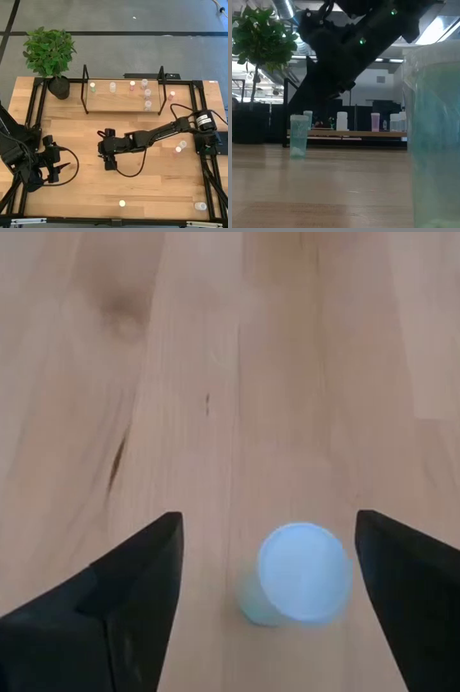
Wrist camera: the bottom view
What's the left-right and up-down distance between where the gripper is pointing and the small green-tinted bottle at [303, 576]? Use a full sentence.
=> Pointing the fingers straight at the small green-tinted bottle at [303, 576] calls for a shift of 0.7cm right and 1.4cm down.
What is the distance between the camera and the small green-tinted bottle at [303, 576]? Use a full sentence.
=> The depth of the small green-tinted bottle at [303, 576] is 11.4cm.
